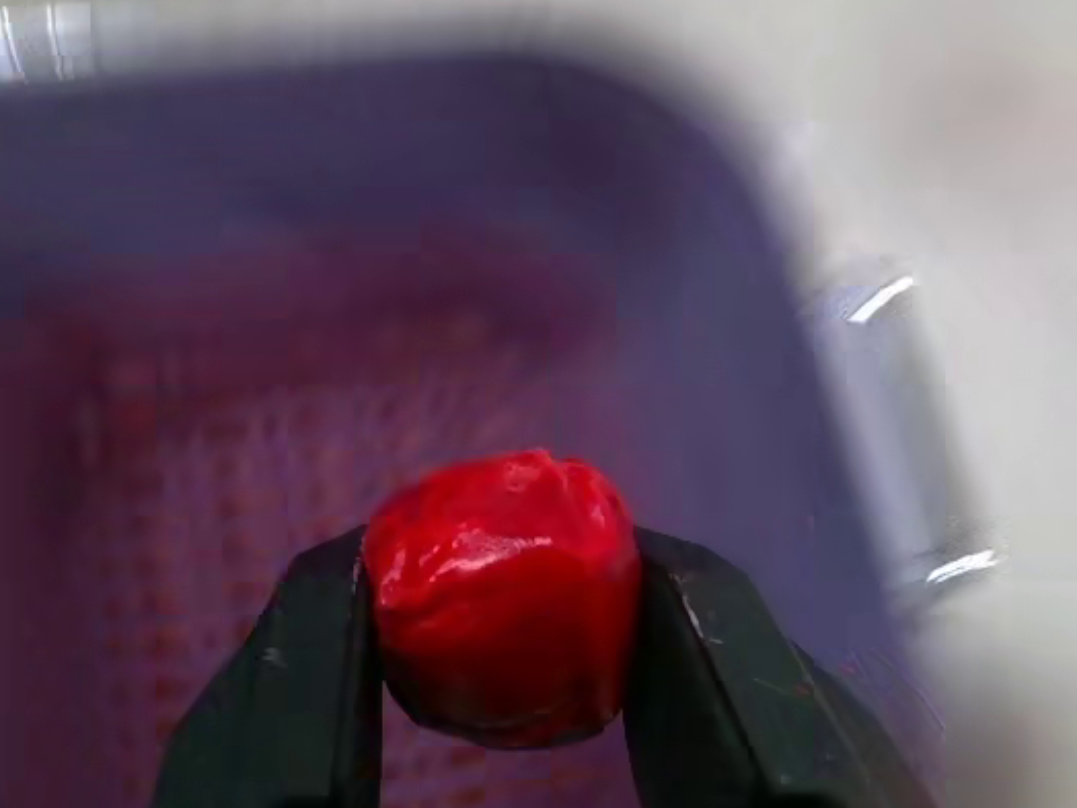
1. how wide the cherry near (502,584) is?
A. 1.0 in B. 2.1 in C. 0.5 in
A
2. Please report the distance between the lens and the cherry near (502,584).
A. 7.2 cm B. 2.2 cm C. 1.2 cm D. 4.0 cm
A
